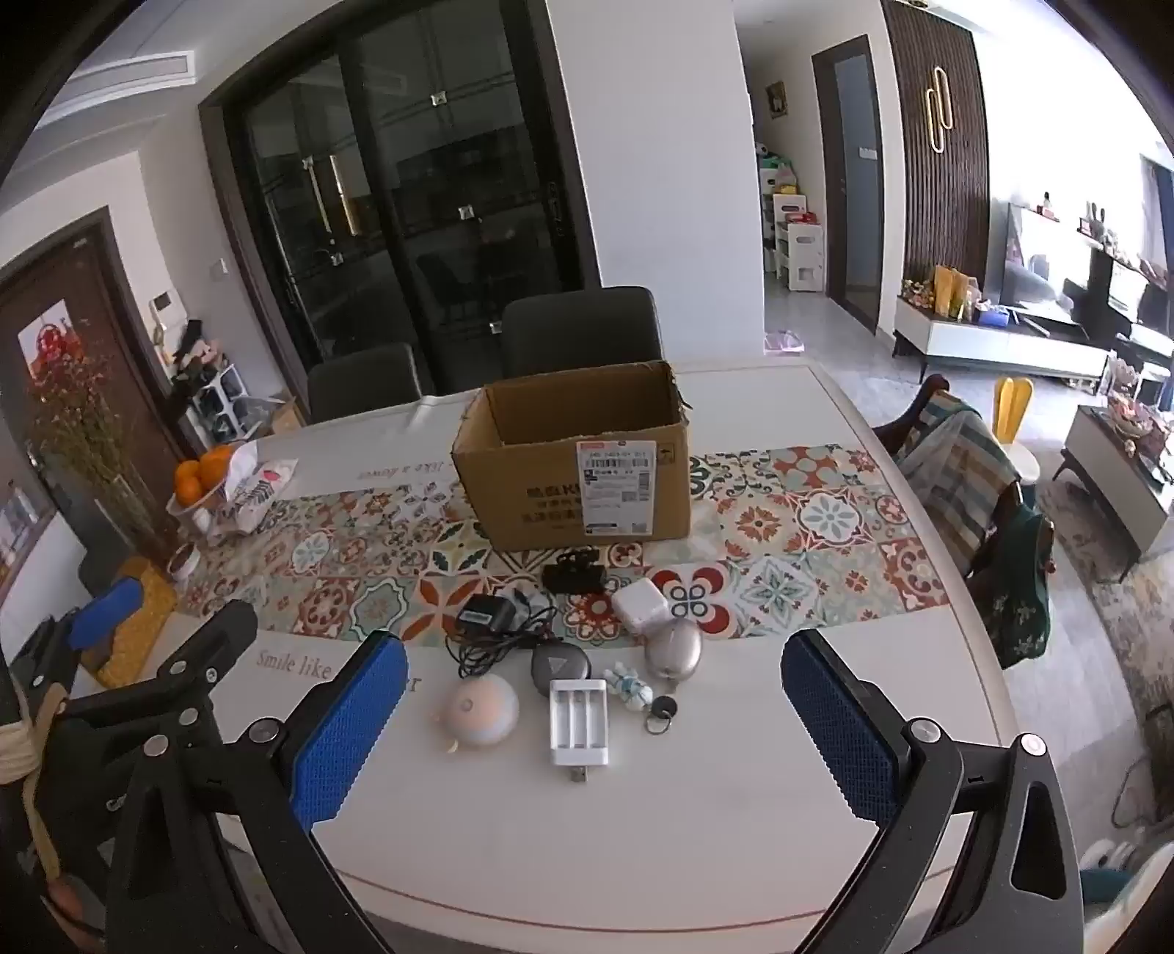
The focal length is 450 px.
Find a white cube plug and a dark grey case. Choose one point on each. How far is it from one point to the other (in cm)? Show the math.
White cube plug: pixel (640, 606), depth ≈ 41.6 cm
Dark grey case: pixel (556, 668), depth ≈ 38.3 cm
Offset across the image ≈ 9.2 cm
Depth offset = 41.6 − 38.3 = 3.3 cm
Total distance = √(offset across the image² + depth offset²) = √(9.2² + 3.3²) = 9.8 cm
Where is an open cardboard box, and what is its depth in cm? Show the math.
Position in the image: (580, 463)
Edges: (456, 466), (687, 448)
Apparent span = √((687 − 456)² + (466 − 448)²) = 232 px
Physical span ≈ 23.2 cm
Depth = focal length × physical span ÷ apparent span = 450 × 23.2 ÷ 232 = 45.0 cm
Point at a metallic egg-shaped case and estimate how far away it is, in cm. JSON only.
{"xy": [673, 650], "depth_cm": 37.6}
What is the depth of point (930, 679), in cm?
31.6
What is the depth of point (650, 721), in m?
0.357
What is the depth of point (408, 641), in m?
0.459
